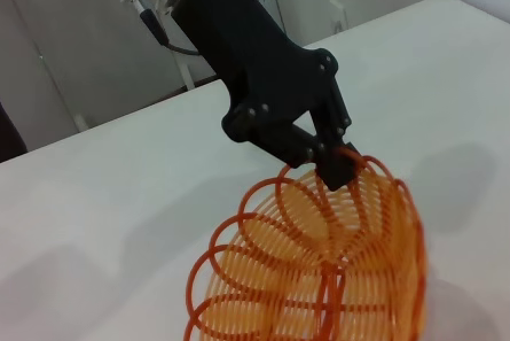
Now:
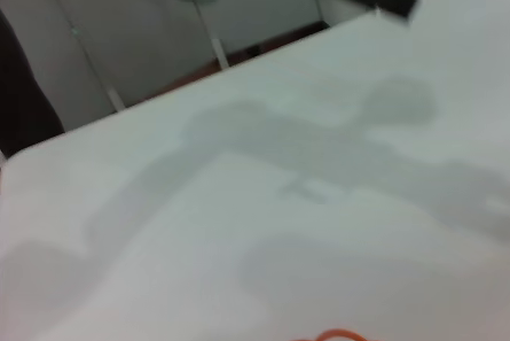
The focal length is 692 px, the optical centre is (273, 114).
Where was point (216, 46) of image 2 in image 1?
[183, 72]
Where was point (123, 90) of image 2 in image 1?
[90, 116]
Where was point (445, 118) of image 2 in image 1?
[402, 134]
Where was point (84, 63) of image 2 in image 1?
[51, 90]
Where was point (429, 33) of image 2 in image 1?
[388, 55]
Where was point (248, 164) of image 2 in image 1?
[211, 179]
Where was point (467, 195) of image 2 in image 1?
[421, 205]
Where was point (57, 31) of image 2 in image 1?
[25, 58]
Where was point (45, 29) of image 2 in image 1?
[12, 55]
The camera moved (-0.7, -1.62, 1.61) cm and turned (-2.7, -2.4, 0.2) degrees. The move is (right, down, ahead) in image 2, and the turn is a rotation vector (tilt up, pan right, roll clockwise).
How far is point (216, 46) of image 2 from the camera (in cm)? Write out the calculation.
Same point in image 1: (183, 72)
Lens distortion: small
With the camera's turn undone = (183, 72) rotated by (2.7, 2.4, -0.2) degrees = (212, 40)
Disparity in y = 40 - 46 = -6 px, too small to triangulate
Depth by eye ≈ 217.3 cm
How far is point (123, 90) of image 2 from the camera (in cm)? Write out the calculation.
Same point in image 1: (90, 116)
Lens distortion: small
With the camera's turn undone = (90, 116) rotated by (2.7, 2.4, -0.2) degrees = (120, 84)
Disparity in y = 84 - 90 = -6 px, too small to triangulate
Depth by eye ≈ 215.1 cm
